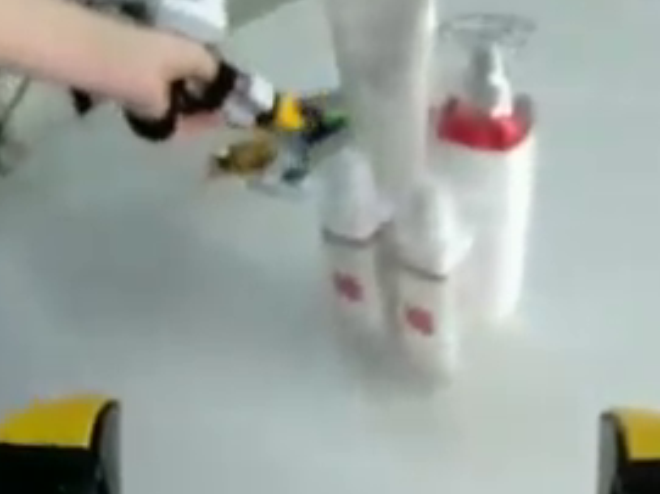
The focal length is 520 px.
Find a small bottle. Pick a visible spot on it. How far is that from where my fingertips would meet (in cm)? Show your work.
Where the fingertips would meet: pixel (388, 387), depth ~ 12.8 cm
Small bottle: pixel (434, 242), depth ~ 19.9 cm
Ahead = object depth - fingertip depth = 19.9 - 12.8 = 7.1 cm
Right of the fingertips ~ 2.4 cm
Down from the fingertips ~ -3.0 cm
Distance = sqrt(ahead**2 + right**2 + down**2) = sqrt(7.1**2 + 2.4**2 + (-3.0)**2) = 8.1 cm
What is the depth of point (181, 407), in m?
0.251
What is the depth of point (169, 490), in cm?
20.8
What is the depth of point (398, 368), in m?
0.260
